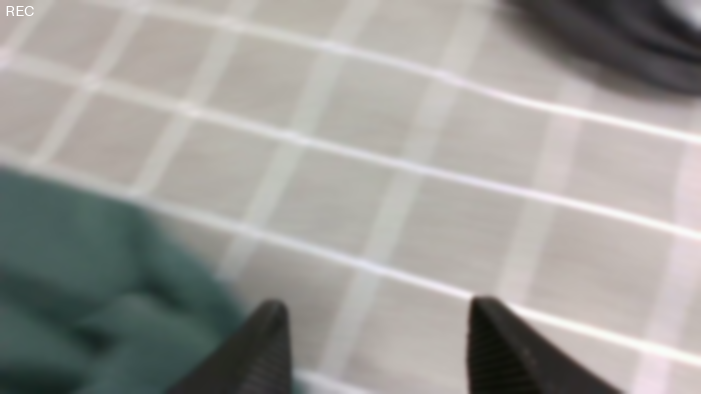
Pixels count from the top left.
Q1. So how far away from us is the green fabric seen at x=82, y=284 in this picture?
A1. 169 millimetres from the camera.

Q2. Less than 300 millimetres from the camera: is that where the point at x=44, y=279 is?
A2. yes

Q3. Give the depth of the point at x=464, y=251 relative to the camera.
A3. The point at x=464, y=251 sits about 165 millimetres away.

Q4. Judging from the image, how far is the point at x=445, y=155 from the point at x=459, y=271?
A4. Straight line: 42 millimetres.

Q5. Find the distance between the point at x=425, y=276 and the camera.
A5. Roughly 163 millimetres from the viewpoint.

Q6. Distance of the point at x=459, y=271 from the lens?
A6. That's 163 millimetres.

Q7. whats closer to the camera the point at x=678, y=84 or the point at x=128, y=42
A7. The point at x=678, y=84 is the nearer one.

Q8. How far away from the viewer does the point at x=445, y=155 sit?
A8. The camera is 177 millimetres from the point at x=445, y=155.

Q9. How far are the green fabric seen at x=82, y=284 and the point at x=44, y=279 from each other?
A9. Best guess: 14 millimetres.

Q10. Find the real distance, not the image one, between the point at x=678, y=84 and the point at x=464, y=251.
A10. Estimated: 97 millimetres.

